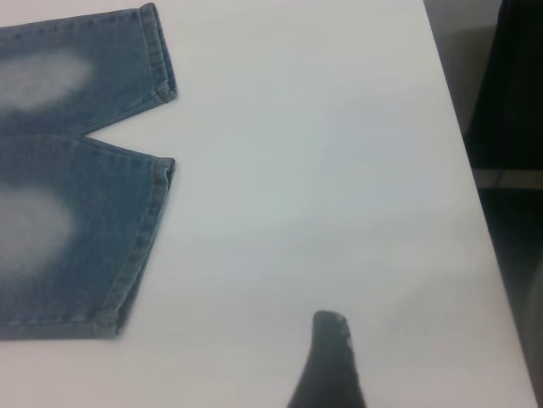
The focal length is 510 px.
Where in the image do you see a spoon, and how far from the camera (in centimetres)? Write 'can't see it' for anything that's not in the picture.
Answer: can't see it
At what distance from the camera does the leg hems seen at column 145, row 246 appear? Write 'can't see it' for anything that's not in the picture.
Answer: I'd estimate 47.4 cm.
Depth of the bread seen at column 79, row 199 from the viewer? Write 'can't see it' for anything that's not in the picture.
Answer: can't see it
